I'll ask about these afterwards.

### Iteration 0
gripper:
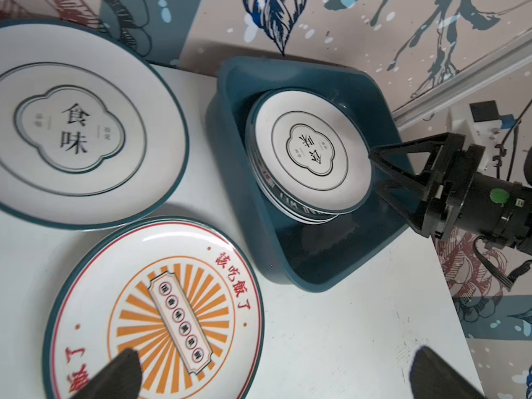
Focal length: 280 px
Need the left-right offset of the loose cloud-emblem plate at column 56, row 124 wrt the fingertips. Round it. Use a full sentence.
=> The side-to-side move that centers the gripper on the loose cloud-emblem plate at column 56, row 124 is 18 cm to the left.

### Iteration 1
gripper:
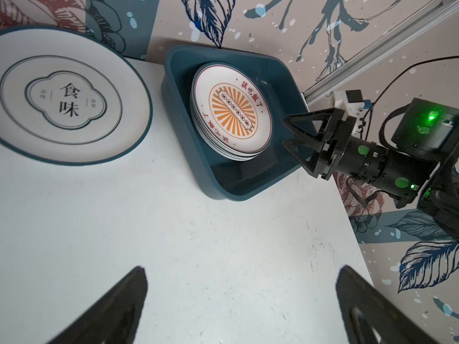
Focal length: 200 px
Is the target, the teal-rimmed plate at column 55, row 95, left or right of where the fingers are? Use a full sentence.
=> With respect to the fingers, the teal-rimmed plate at column 55, row 95 is located on the left.

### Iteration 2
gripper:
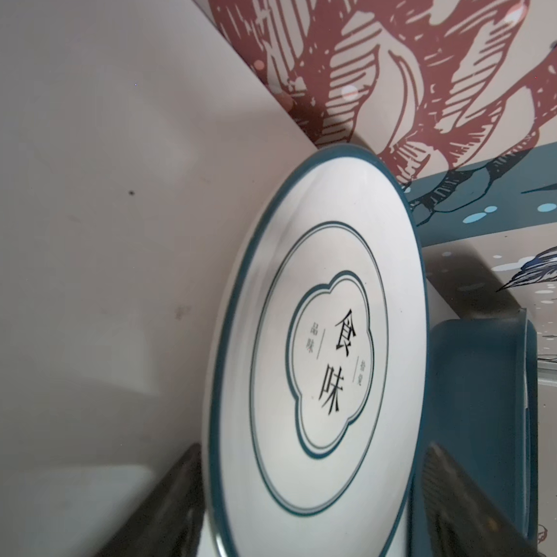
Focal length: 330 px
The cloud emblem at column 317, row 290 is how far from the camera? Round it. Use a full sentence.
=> The cloud emblem at column 317, row 290 has a depth from the camera of 14 cm.
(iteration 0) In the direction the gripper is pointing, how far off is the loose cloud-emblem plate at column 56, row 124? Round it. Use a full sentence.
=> The axial distance from the jaws to the loose cloud-emblem plate at column 56, row 124 is 18 cm.
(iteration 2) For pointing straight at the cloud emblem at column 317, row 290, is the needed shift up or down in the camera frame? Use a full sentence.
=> Going by the hand-eye camera, the hand must shift toward the cloud emblem at column 317, row 290 up.
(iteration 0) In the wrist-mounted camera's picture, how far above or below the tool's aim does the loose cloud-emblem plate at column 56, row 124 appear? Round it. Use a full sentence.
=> The vertical component of the loose cloud-emblem plate at column 56, row 124's offset from the gripper axis, in the wrist image, is 3 cm up.
